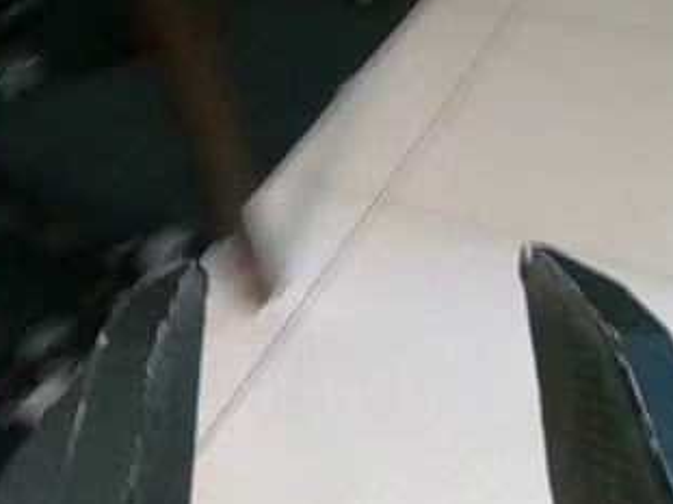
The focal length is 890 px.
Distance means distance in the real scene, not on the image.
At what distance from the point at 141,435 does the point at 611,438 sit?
0.043 meters

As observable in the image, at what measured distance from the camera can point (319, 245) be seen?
1217 millimetres

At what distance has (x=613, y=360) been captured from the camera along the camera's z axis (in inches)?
3.25

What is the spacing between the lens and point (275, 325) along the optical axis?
3.712 ft

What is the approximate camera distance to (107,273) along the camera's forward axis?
3.618ft

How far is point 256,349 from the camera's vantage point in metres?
1.112

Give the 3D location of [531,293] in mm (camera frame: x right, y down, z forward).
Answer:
(23, 5, 109)

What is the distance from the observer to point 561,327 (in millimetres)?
95

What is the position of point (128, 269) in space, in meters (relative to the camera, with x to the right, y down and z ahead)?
(-0.261, 0.021, 1.104)

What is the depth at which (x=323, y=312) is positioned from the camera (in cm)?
113.1

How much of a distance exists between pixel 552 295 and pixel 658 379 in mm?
21

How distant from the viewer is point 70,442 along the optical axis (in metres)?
0.076

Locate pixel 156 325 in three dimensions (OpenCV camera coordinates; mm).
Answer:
(-18, 7, 88)

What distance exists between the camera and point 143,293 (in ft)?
0.316
